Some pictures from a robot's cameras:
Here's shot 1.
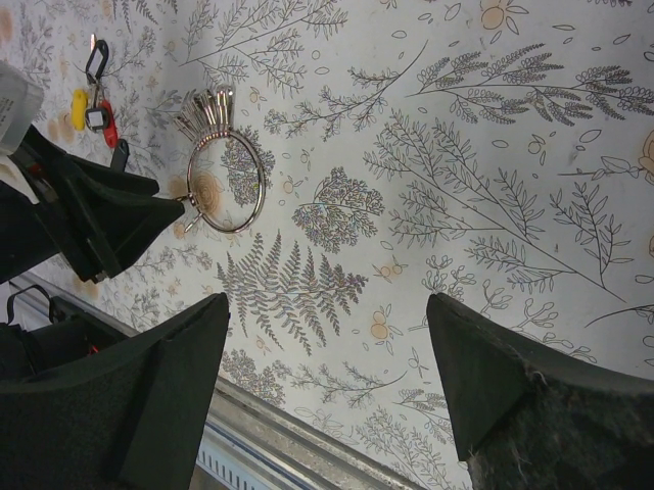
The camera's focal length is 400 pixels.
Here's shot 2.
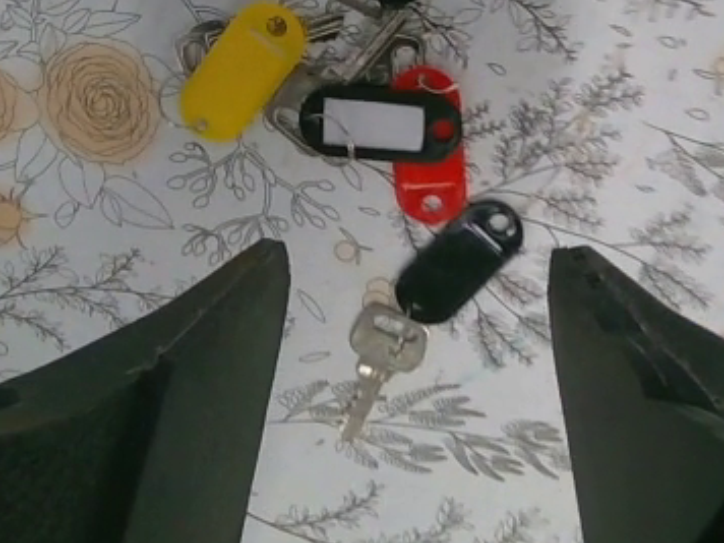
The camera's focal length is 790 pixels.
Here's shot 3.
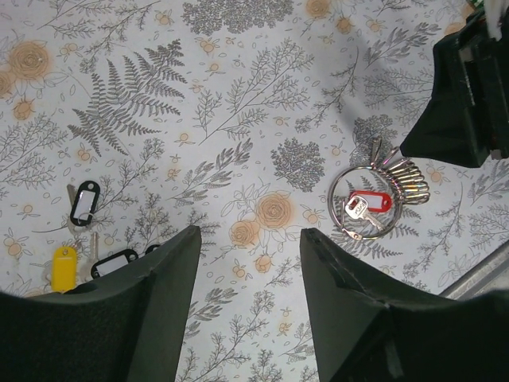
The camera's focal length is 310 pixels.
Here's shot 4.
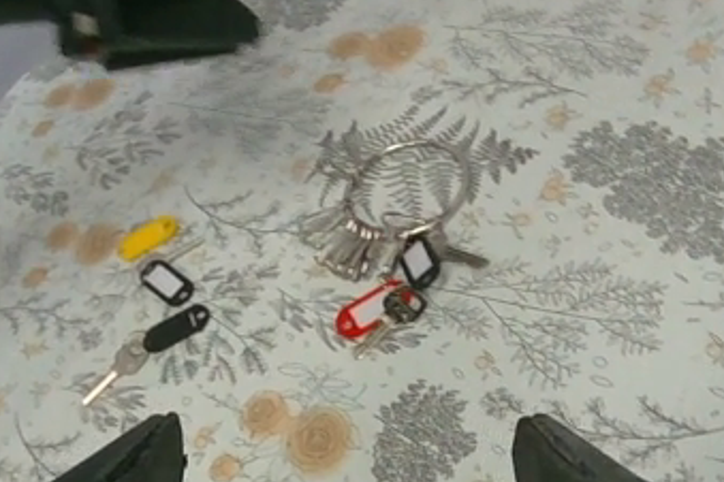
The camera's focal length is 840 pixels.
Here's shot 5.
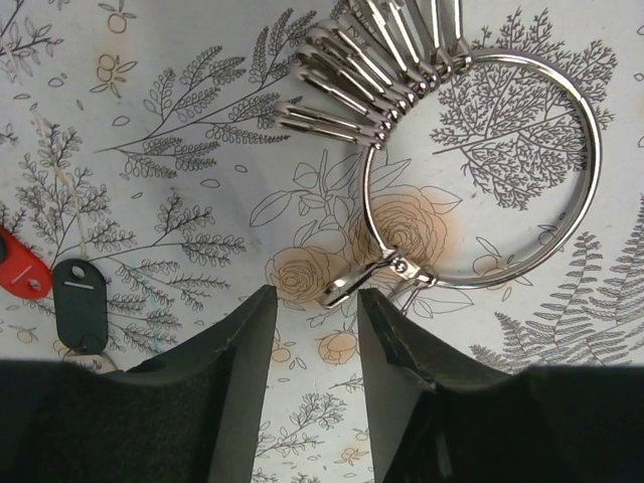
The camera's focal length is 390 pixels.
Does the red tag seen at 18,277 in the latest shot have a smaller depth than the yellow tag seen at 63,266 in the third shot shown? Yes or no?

Yes

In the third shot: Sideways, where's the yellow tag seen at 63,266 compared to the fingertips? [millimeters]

190 left

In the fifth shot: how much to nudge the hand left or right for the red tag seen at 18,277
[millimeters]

124 left

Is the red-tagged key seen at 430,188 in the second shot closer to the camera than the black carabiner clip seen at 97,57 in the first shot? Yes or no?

Yes

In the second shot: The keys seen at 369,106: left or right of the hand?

left

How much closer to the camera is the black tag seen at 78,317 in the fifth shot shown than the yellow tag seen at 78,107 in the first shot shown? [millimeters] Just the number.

270

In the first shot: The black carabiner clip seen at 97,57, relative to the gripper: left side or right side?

left

